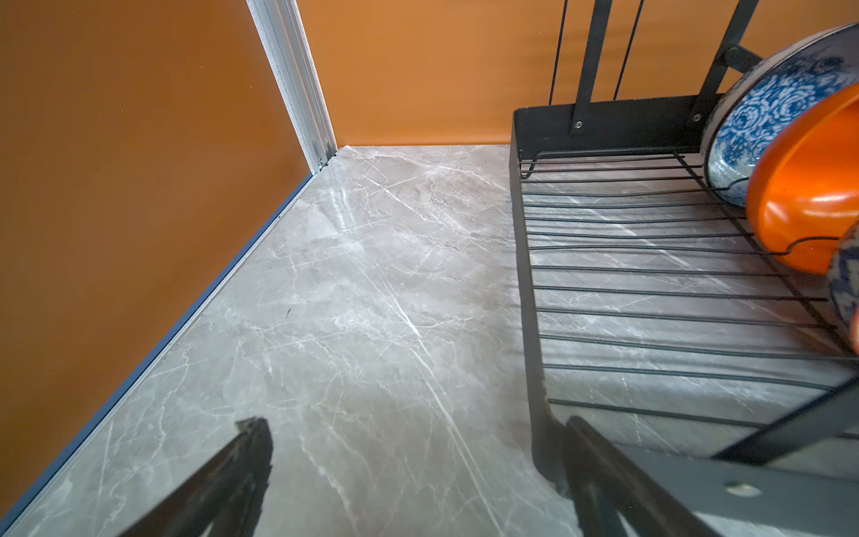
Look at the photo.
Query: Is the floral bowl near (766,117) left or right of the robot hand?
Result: Right
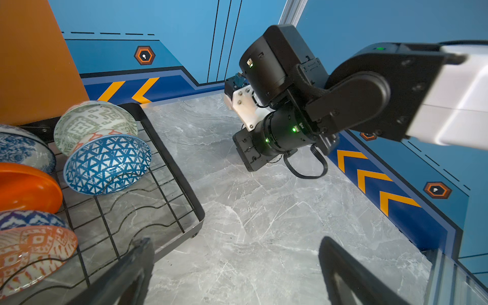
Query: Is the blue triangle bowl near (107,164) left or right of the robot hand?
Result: Left
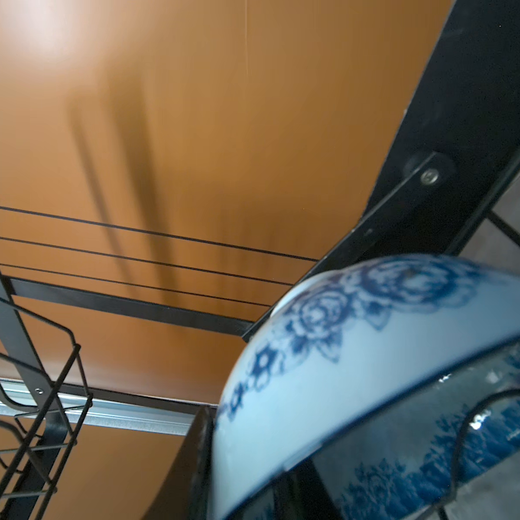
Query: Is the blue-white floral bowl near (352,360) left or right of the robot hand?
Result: Right
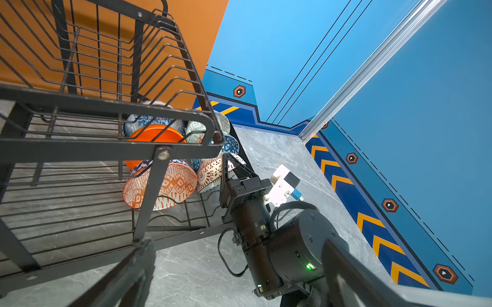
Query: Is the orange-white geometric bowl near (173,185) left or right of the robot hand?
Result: Left
